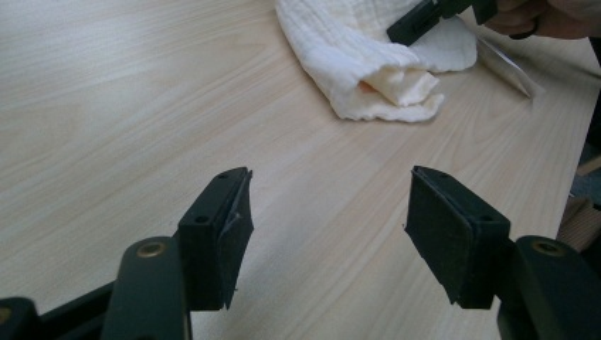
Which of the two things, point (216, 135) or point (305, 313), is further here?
point (216, 135)

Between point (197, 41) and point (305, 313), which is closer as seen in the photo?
point (305, 313)

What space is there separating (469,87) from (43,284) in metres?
0.31

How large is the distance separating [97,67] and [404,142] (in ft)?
0.68

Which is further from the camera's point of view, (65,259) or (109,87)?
(109,87)

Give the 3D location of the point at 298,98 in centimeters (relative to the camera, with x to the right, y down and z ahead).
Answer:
(-0.2, -5.0, 21.5)

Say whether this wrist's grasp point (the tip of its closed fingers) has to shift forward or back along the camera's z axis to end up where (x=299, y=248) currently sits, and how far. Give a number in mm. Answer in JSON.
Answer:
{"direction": "forward", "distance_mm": 42}

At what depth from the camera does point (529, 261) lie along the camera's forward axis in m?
0.06

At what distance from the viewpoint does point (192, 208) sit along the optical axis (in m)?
0.08

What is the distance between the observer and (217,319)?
0.428 ft

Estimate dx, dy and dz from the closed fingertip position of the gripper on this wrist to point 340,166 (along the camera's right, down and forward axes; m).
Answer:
(0.015, -0.010, 0.076)

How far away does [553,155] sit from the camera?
240mm

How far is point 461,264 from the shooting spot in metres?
0.07

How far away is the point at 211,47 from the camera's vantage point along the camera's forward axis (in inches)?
8.91

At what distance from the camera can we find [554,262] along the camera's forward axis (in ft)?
0.20

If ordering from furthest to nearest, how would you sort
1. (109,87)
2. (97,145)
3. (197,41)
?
(197,41)
(109,87)
(97,145)

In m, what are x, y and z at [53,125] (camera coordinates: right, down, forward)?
(-0.133, -0.024, 0.164)

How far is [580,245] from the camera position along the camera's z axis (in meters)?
0.27

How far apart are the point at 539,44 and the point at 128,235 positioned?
0.44m

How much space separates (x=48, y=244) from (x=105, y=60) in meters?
0.12

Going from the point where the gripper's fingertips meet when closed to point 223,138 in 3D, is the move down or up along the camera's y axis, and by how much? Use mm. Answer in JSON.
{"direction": "up", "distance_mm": 27}

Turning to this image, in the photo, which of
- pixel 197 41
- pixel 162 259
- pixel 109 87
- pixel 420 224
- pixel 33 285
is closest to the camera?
pixel 162 259

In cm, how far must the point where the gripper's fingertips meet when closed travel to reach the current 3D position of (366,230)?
6.6

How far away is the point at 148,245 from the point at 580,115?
367 mm

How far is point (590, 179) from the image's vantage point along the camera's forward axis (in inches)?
48.78

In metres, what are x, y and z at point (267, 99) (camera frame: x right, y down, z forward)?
(-0.023, -0.048, 0.208)

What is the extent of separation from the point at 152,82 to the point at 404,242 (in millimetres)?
181
